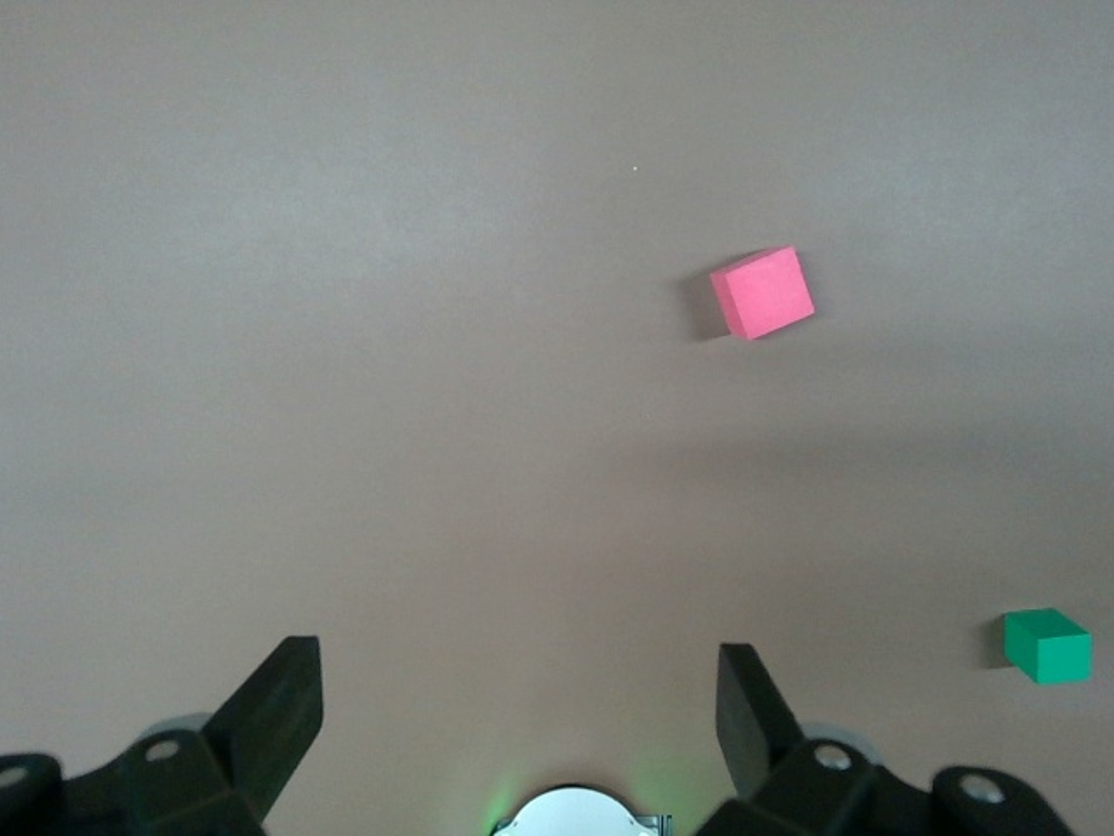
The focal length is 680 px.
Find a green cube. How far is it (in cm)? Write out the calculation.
Position in the image: (1046, 643)
Endpoints: (1047, 610), (1047, 683)
Size in the image = 683 - 610 = 73 px
Actual size ~ 7.1 cm
Depth = focal length * actual size / size in the image = 680 * 7.1 / 73 = 66.1 cm
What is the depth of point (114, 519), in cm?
67.0
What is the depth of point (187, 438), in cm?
65.0
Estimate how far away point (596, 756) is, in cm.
72.3
